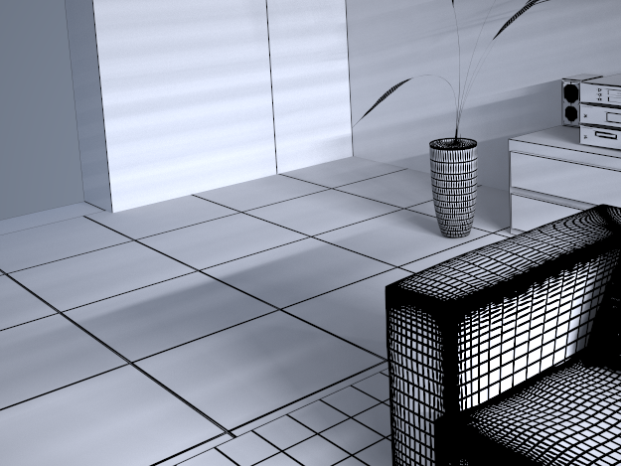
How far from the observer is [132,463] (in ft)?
8.16

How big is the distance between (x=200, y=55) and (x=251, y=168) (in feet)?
2.52

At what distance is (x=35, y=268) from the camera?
4.03 meters

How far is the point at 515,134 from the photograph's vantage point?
458 centimetres

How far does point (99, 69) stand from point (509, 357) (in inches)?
124

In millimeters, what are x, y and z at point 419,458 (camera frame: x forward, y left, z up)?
(2110, -255, -513)

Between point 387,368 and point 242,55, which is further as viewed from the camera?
point 242,55

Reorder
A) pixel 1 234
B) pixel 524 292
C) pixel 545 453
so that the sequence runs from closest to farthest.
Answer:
pixel 545 453 < pixel 524 292 < pixel 1 234

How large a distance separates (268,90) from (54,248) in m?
1.62

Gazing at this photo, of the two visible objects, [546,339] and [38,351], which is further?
[38,351]

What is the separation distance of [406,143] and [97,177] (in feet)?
5.91

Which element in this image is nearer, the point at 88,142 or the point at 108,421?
the point at 108,421

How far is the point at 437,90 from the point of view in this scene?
16.3 feet

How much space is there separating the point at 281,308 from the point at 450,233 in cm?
99

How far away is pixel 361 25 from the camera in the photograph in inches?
211

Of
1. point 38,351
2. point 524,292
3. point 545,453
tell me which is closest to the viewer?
point 545,453

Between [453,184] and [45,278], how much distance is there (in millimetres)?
1806

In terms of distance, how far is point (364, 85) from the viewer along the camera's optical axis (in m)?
5.48

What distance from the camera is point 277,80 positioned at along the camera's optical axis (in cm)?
525

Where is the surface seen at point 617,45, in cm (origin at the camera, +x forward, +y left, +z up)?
(394, -144, 87)

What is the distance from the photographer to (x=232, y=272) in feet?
12.5

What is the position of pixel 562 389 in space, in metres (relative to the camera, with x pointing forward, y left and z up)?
(2.06, -0.58, -0.36)

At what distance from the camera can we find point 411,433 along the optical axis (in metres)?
2.12
